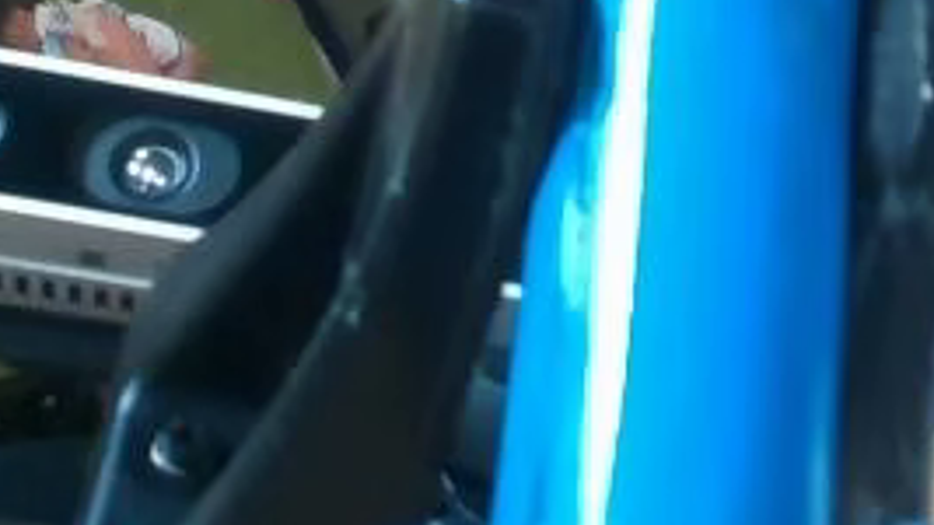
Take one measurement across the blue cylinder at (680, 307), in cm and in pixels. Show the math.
Real span ≈ 1.7 cm
Edge pixels: (521, 295), (845, 321)
Span in pixels = √((845 − 521)² + (321 − 295)²) = 325 px
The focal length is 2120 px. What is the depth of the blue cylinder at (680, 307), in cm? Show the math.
Depth = focal length × real span / span in pixels = 2120 × 1.7 / 325 = 11.1 cm
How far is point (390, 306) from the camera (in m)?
0.130
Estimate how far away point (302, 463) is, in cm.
13.9
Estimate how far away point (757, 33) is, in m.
0.114
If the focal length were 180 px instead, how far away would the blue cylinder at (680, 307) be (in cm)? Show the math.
Depth = focal length × real span / span in pixels = 180 × 1.7 / 325 = 0.9 cm
